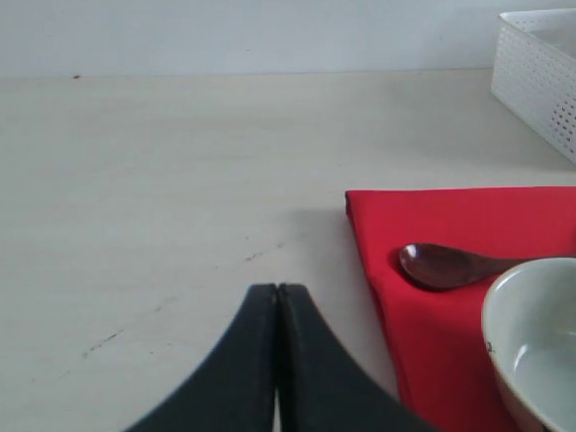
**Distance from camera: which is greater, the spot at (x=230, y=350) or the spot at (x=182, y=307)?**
the spot at (x=182, y=307)

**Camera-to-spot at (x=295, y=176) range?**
approx. 18.9 inches

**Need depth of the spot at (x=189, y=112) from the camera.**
approx. 23.4 inches

